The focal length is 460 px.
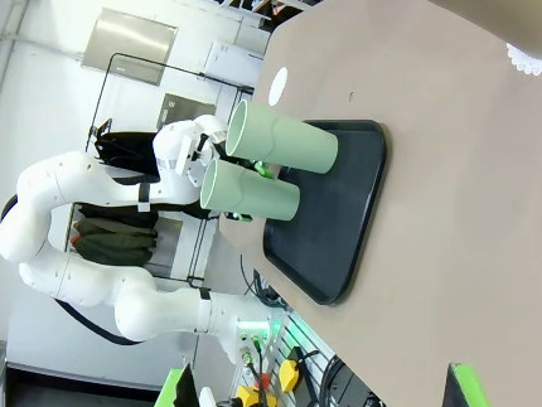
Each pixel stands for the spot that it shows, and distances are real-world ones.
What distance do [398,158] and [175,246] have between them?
4285 millimetres

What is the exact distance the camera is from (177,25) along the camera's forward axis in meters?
4.239

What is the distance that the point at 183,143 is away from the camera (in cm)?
88.8

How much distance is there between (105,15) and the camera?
400.9cm

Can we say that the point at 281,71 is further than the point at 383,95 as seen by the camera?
Yes

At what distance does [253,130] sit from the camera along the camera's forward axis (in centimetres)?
63.9

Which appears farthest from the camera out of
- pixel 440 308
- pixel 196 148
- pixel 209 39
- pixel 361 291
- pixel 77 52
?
pixel 209 39

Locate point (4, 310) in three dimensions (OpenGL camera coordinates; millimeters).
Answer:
(-2845, -1049, -4195)

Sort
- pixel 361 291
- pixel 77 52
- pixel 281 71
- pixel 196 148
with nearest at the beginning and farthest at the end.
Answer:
pixel 361 291 → pixel 196 148 → pixel 281 71 → pixel 77 52

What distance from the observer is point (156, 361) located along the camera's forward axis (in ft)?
15.587

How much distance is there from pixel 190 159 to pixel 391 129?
0.434m

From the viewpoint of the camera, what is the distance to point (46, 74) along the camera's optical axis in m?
3.943

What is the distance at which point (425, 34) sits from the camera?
1.817 ft

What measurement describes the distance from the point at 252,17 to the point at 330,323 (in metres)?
4.348

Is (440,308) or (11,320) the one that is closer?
(440,308)

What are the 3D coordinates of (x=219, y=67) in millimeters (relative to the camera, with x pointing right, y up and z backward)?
(-503, 1318, -4299)

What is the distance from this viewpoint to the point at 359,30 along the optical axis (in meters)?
0.732

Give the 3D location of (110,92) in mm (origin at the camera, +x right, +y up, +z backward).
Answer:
(-1549, 1083, -4163)

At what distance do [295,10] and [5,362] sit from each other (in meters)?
4.612

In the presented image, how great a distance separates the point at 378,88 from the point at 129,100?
4002 mm

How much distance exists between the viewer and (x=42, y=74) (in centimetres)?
392.9

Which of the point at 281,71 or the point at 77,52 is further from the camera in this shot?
the point at 77,52

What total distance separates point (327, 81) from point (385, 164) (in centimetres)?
29.2
